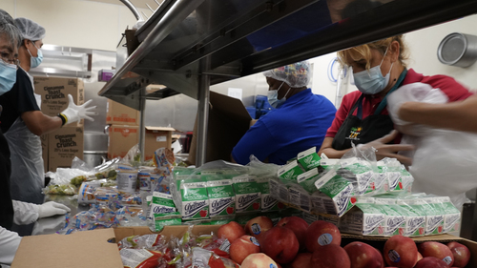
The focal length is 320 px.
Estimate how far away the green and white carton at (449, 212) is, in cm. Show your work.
Edge pixels: (448, 197), (453, 232)
Physical size ≈ 12.8 cm
Size in the image = √((453 − 448)² + (232 − 197)²) = 35 px
Depth = focal length × physical size ÷ size in the image = 320 × 12.8 ÷ 35 = 117.0 cm
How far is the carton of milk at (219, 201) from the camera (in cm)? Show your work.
Edge pixels: (220, 179), (220, 217)
Physical size ≈ 14.0 cm
Size in the image = 217 − 179 = 38 px
Depth = focal length × physical size ÷ size in the image = 320 × 14.0 ÷ 38 = 117.9 cm
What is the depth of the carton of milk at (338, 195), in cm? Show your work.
Edge pixels: (325, 173), (350, 207)
Physical size ≈ 12.5 cm
Size in the image = √((350 − 325)² + (207 − 173)²) = 42 px
Depth = focal length × physical size ÷ size in the image = 320 × 12.5 ÷ 42 = 95.2 cm
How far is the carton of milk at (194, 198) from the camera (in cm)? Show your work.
Edge pixels: (194, 182), (194, 219)
Physical size ≈ 13.6 cm
Size in the image = 219 − 182 = 37 px
Depth = focal length × physical size ÷ size in the image = 320 × 13.6 ÷ 37 = 117.6 cm
